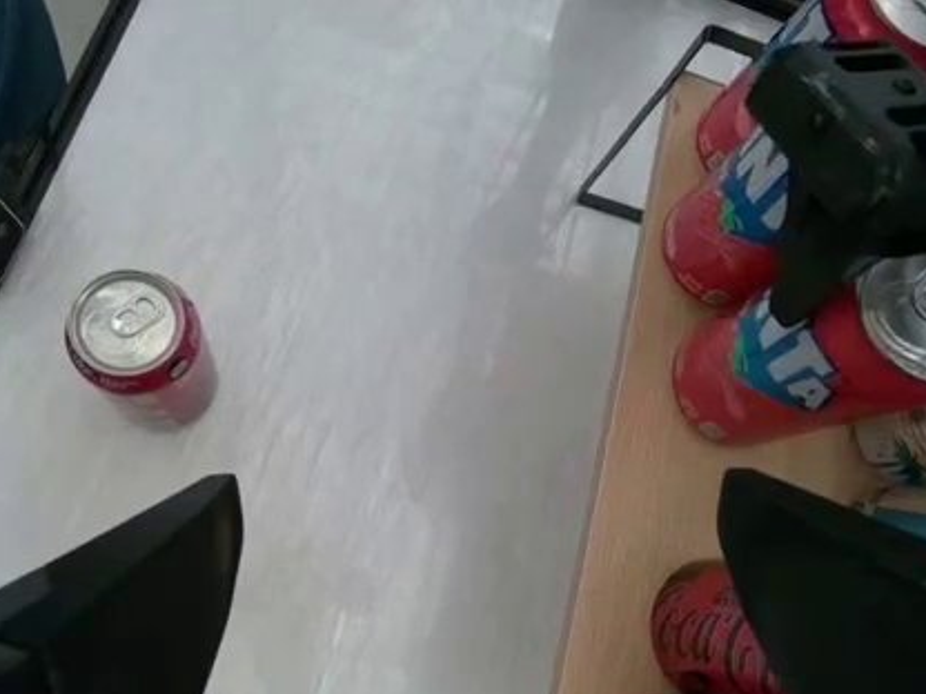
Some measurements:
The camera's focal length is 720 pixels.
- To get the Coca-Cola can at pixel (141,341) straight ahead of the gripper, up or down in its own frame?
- Down.
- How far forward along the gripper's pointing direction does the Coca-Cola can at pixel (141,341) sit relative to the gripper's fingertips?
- Around 24.8cm.
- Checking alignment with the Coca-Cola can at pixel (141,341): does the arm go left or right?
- Left.
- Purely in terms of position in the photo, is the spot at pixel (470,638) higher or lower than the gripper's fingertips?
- Lower.
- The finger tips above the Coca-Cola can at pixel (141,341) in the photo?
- No.
